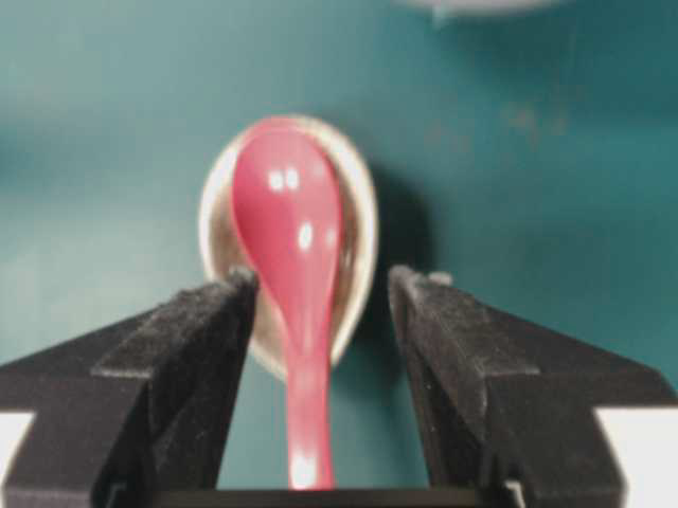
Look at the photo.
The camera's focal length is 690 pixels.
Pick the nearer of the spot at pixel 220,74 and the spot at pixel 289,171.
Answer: the spot at pixel 289,171
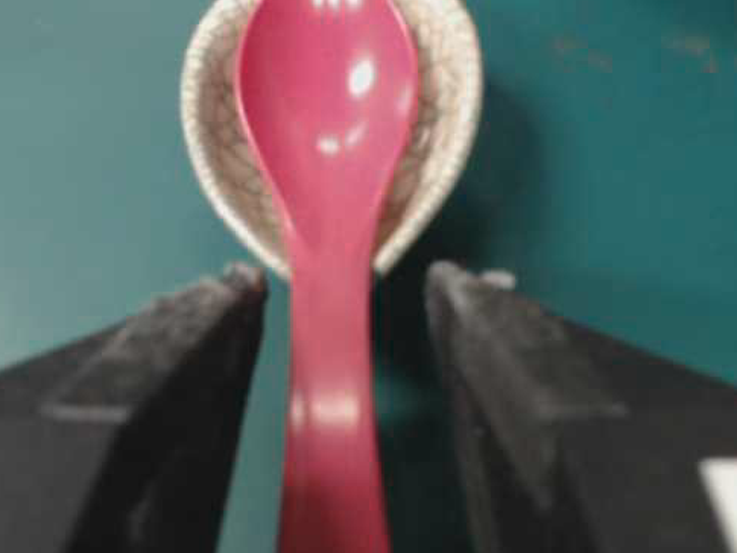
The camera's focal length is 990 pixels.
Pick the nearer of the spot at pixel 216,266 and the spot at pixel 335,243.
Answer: the spot at pixel 335,243
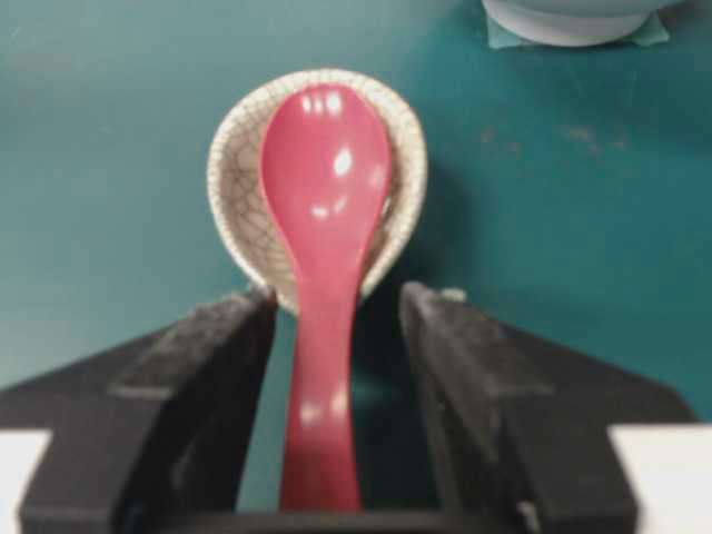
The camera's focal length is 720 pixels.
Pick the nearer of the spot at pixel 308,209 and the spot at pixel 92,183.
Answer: the spot at pixel 308,209
